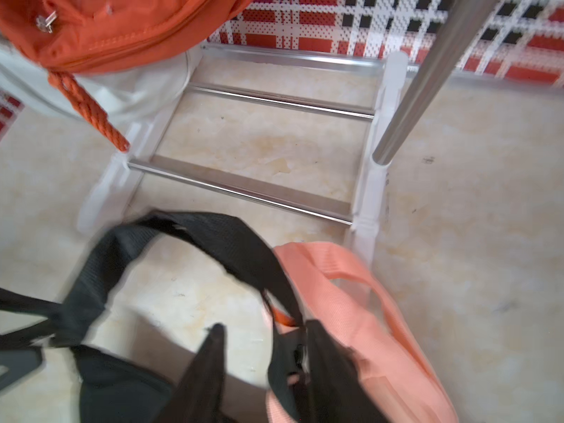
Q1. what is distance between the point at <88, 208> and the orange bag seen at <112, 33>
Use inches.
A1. It comes to 10.0 inches.

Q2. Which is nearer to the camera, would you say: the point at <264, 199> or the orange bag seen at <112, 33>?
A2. It looks like the orange bag seen at <112, 33> is nearer.

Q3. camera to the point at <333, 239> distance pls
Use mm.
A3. Maybe 338 millimetres.

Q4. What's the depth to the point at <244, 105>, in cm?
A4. I'd say 42.6 centimetres.

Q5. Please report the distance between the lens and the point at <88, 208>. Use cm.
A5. Depth: 32.8 centimetres.

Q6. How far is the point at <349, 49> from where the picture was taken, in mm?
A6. Close to 468 millimetres.

